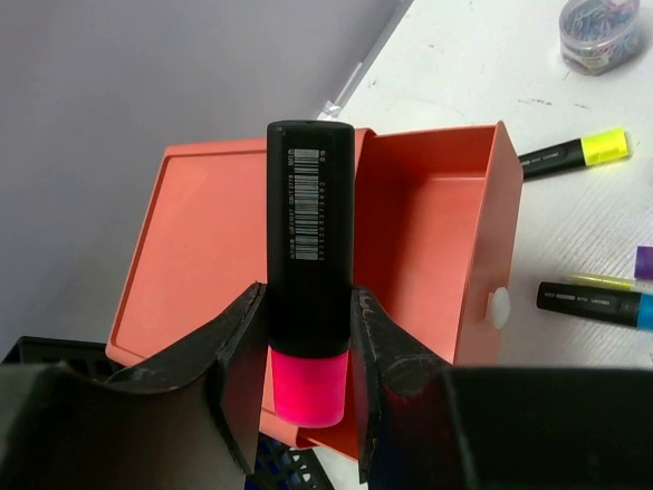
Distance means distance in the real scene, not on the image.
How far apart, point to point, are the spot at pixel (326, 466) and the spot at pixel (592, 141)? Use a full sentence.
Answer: Measured point to point, the spot at pixel (326, 466) and the spot at pixel (592, 141) are 40.6 cm apart.
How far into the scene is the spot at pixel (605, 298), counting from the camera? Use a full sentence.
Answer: Measured from the camera, the spot at pixel (605, 298) is 34.5 cm away.
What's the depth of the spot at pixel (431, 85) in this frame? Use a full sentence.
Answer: The range from the camera to the spot at pixel (431, 85) is 51.2 cm.
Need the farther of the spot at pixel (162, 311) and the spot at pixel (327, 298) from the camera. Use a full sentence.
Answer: Of the spot at pixel (162, 311) and the spot at pixel (327, 298), the one with the larger depth is the spot at pixel (162, 311).
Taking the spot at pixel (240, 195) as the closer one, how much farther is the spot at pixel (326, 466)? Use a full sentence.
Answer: The front-to-back separation from the spot at pixel (240, 195) back to the spot at pixel (326, 466) is 14.7 cm.
